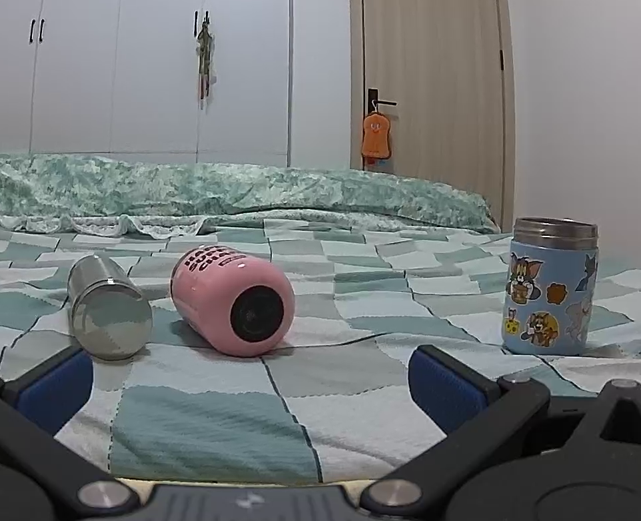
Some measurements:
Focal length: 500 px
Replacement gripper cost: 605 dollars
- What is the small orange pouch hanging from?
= The door handle
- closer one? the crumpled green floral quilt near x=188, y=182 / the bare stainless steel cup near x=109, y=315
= bare stainless steel cup
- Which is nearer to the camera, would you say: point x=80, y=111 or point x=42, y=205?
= point x=42, y=205
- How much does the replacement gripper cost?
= The replacement gripper costs 605 dollars.
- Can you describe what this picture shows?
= A robot gripper faces a bed with a checked cover, where a silver cup and a pink one lie on their sides and a blue one with cartoon pictures stands upright, with white cabinets and a wooden door behind.
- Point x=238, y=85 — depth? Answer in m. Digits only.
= 2.28
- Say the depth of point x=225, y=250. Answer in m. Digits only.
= 0.42
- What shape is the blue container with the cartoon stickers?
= Cylindrical
